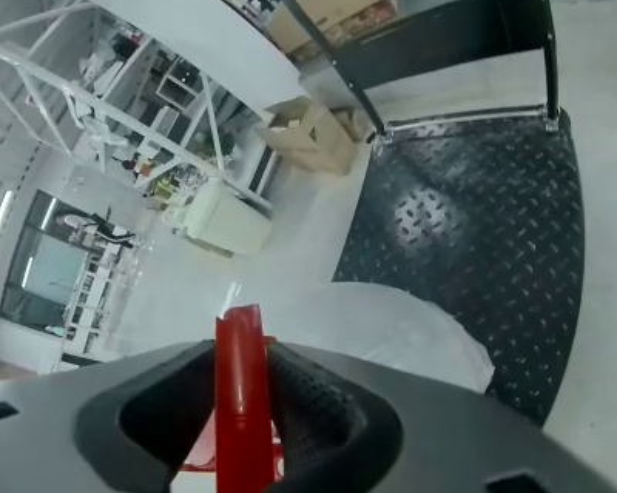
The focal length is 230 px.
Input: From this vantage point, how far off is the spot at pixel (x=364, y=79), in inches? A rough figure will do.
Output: 22 in.
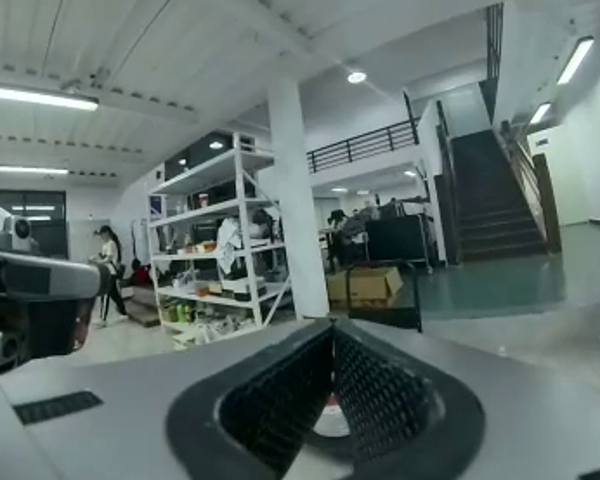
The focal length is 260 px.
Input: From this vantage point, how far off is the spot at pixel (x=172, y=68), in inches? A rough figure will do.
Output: 88 in.
